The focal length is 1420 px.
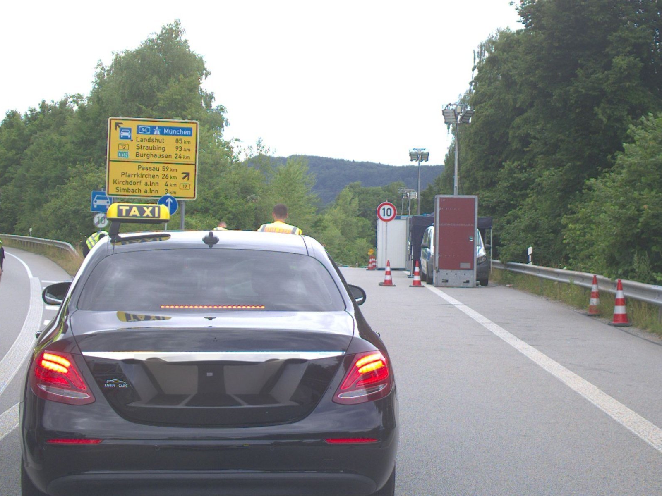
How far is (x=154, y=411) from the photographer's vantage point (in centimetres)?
609

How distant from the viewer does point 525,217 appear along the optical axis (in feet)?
186

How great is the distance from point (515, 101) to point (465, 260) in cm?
1949

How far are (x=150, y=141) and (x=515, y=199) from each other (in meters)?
16.2

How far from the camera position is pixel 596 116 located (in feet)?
142

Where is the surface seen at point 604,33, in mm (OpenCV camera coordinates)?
(8001, -6233, 41562)

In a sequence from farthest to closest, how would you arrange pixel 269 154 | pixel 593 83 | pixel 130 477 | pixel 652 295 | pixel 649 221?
pixel 269 154
pixel 593 83
pixel 649 221
pixel 652 295
pixel 130 477

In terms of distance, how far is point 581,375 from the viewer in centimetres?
1511

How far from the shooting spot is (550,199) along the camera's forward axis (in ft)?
176

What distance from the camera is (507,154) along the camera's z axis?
60976 mm

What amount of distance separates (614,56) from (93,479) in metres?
37.6

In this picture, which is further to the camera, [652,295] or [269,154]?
[269,154]

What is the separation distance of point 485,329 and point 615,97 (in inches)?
910

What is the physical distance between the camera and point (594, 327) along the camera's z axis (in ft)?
76.3

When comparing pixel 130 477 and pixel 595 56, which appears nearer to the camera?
pixel 130 477

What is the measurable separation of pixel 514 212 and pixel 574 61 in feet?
51.6

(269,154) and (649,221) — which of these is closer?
(649,221)

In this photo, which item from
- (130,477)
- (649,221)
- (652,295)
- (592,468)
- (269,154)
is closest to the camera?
(130,477)

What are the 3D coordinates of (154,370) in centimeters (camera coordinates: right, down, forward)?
(-76, 52, 609)

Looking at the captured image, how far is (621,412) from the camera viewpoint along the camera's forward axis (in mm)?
11963

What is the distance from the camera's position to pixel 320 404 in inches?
242

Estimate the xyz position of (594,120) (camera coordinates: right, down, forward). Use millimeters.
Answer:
(7937, -3820, 42855)

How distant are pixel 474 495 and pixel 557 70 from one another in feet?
118
